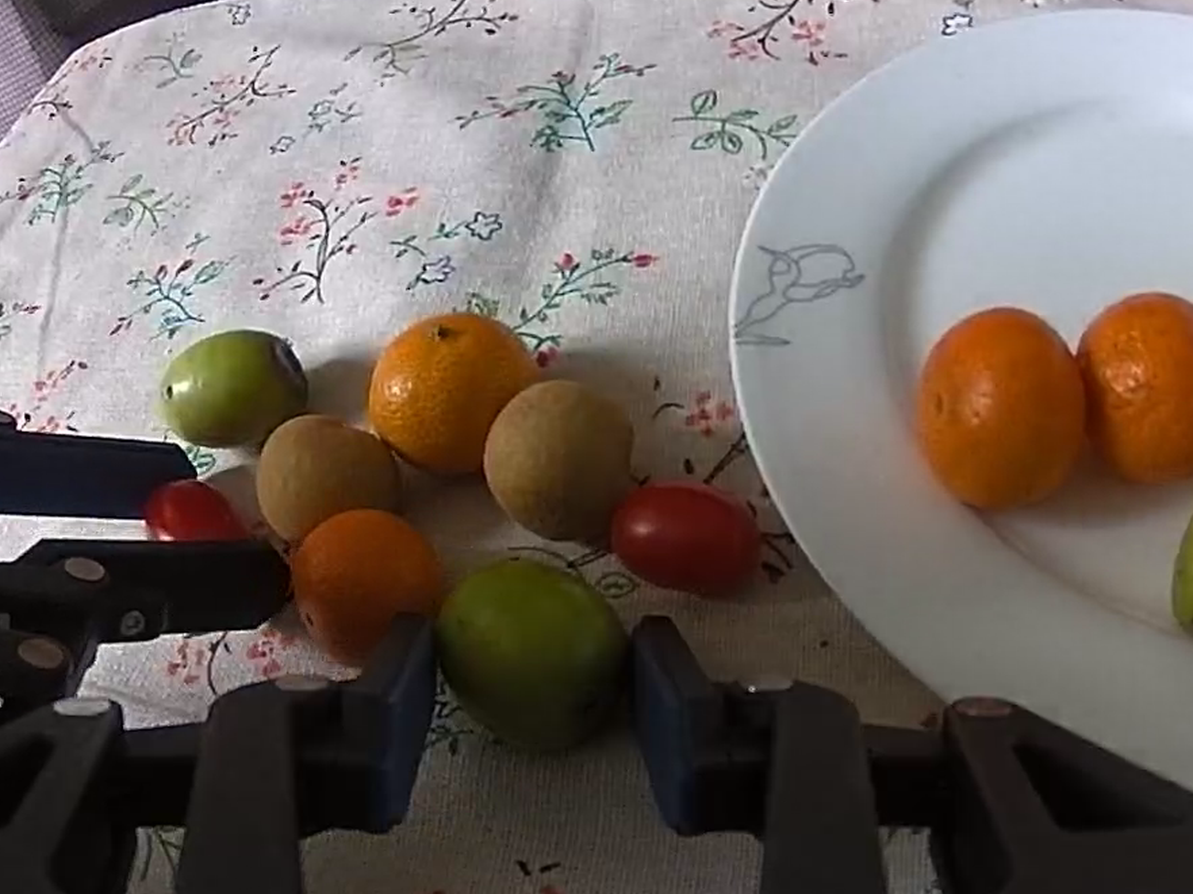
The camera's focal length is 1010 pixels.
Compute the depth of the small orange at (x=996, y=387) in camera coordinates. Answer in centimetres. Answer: about 14.8 centimetres
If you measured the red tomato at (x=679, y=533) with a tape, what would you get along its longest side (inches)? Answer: about 1.0 inches
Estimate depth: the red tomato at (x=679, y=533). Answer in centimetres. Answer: about 17.1 centimetres
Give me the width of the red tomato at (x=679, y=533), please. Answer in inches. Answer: about 0.7 inches
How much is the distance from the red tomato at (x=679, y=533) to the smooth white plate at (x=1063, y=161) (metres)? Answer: about 0.133 metres
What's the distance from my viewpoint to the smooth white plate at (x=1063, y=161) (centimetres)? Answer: about 20.9 centimetres
